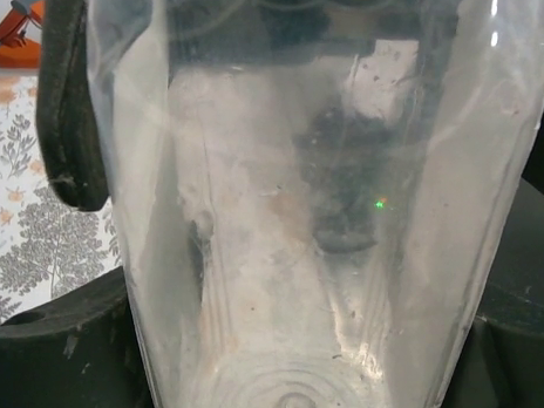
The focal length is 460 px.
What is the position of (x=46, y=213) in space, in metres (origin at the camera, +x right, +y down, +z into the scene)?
(-0.253, 0.011, 0.524)

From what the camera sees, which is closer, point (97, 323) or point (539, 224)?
point (97, 323)

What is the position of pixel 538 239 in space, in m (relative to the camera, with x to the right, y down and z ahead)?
(0.353, 0.048, 0.594)

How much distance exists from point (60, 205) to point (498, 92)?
547 millimetres

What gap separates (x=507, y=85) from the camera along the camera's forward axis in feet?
0.19

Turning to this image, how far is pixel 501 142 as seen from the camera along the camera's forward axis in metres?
0.06

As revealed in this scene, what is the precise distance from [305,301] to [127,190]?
34mm

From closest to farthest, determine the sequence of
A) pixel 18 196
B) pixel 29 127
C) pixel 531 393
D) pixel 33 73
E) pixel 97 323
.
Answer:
pixel 531 393
pixel 97 323
pixel 18 196
pixel 29 127
pixel 33 73

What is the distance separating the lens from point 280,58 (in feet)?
0.20

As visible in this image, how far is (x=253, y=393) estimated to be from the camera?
0.09m

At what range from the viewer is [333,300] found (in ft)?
0.25

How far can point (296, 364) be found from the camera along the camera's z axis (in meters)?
0.08

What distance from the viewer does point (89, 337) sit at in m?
0.07

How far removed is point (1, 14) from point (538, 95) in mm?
769

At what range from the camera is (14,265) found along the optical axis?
483 mm

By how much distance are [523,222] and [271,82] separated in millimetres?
643

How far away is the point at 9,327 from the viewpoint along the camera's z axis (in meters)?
0.07

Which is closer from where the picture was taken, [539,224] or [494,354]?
[494,354]

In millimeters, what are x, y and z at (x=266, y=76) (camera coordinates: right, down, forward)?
(-1, -17, 62)

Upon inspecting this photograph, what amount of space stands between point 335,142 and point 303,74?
0.036 ft

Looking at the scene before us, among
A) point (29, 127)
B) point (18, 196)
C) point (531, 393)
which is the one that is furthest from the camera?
point (29, 127)

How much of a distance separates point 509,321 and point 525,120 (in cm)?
3.1
